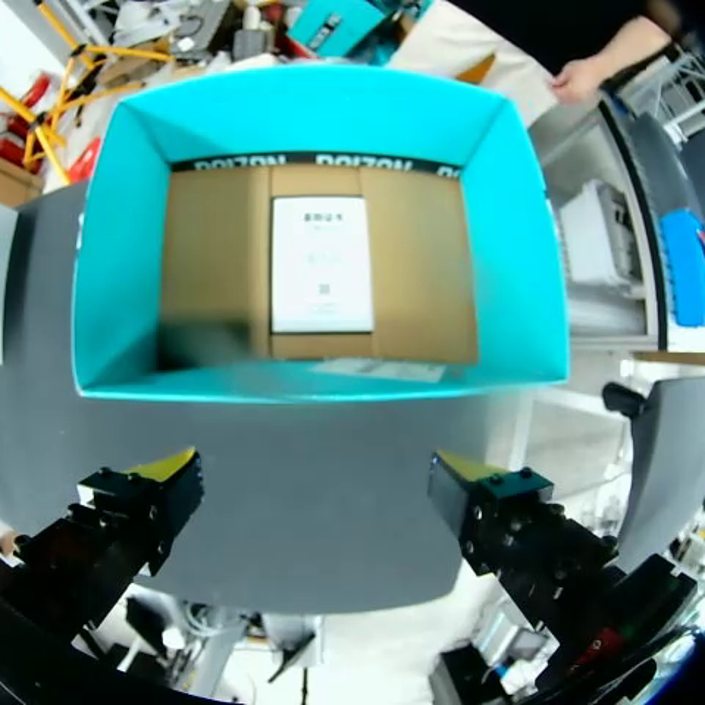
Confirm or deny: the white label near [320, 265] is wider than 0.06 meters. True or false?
True
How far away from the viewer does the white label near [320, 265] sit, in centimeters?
Its depth is about 34.5 centimeters.
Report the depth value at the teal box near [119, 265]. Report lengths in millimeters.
Close to 249 millimeters.
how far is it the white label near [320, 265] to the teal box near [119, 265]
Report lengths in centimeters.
About 21.7 centimeters, straight-line.
